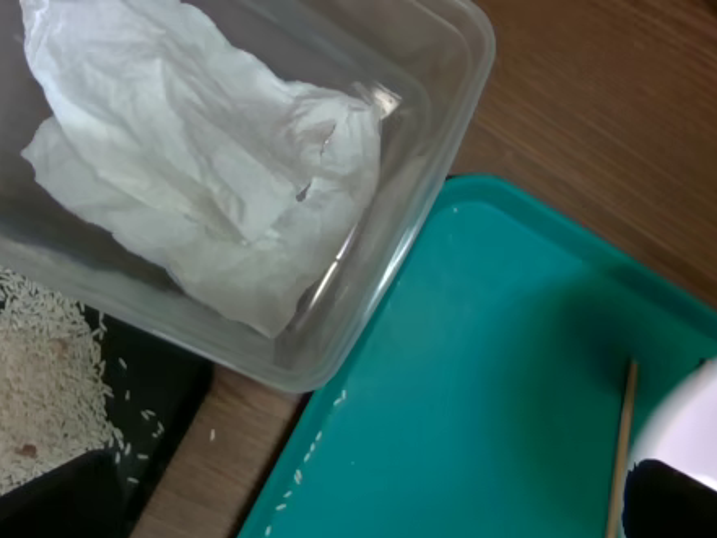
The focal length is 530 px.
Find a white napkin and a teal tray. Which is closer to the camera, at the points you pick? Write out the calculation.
White napkin: at (208, 156), depth ~ 24.9 cm
Teal tray: at (451, 447), depth ~ 34.4 cm
Depths: 24.9 < 34.4
Closer to the camera: white napkin
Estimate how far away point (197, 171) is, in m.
0.25
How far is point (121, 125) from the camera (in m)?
0.26
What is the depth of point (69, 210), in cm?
28.6
